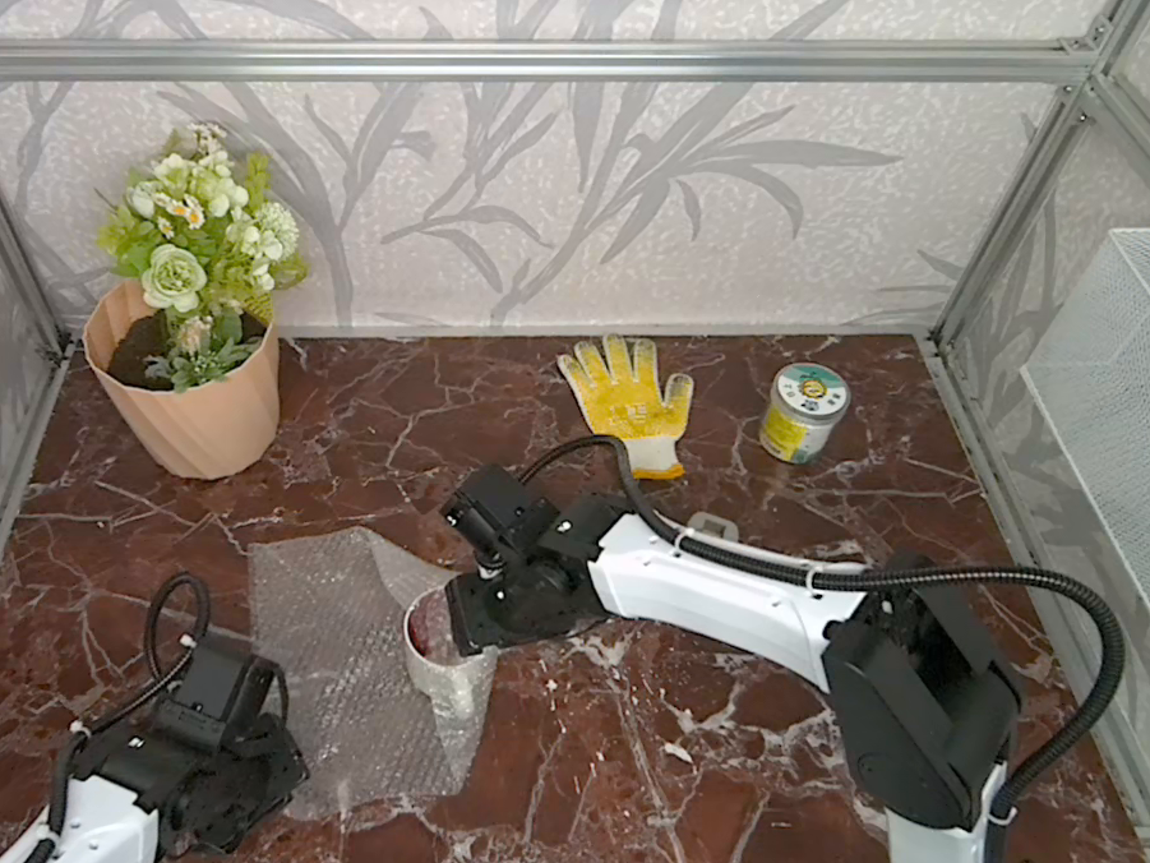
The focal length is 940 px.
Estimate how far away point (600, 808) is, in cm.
85.1
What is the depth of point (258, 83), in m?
1.01
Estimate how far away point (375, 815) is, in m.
0.85
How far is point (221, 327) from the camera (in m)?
1.01
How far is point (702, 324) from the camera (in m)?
1.26
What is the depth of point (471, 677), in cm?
85.3
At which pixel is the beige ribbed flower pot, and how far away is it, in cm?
(218, 432), 98.3 cm
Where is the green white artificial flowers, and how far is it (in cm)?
(198, 225), 91.7 cm
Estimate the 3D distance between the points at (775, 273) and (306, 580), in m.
0.70
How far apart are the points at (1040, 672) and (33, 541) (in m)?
1.06
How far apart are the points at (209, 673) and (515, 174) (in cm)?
66.9
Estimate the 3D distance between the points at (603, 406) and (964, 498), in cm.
42.1
